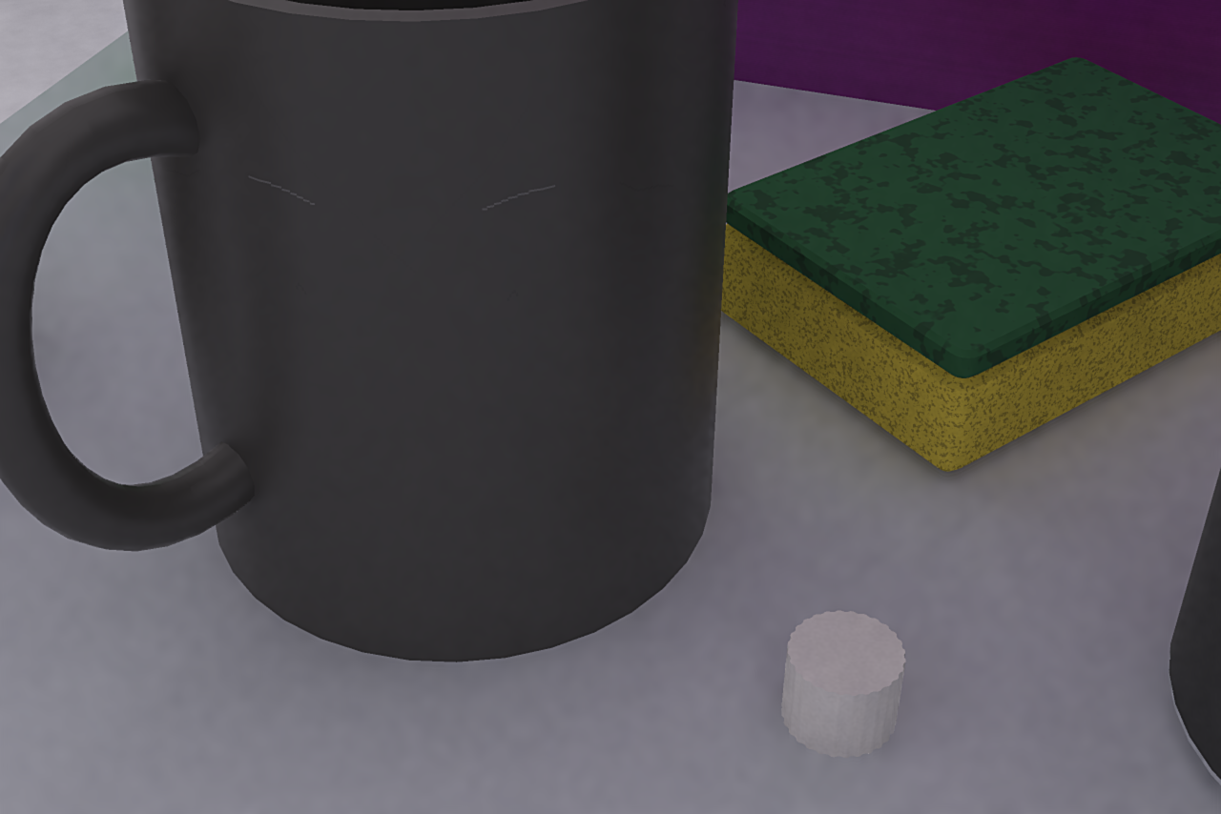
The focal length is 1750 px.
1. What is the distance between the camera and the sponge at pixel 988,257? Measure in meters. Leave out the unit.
0.32
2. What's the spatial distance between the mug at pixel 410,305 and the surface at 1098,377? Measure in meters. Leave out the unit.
0.15
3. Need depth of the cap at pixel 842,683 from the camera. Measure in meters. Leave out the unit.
0.25
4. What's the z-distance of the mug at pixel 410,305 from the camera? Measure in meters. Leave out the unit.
0.23
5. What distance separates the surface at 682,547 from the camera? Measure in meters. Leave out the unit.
0.29
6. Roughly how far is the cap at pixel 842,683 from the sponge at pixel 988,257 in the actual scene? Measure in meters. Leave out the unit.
0.10
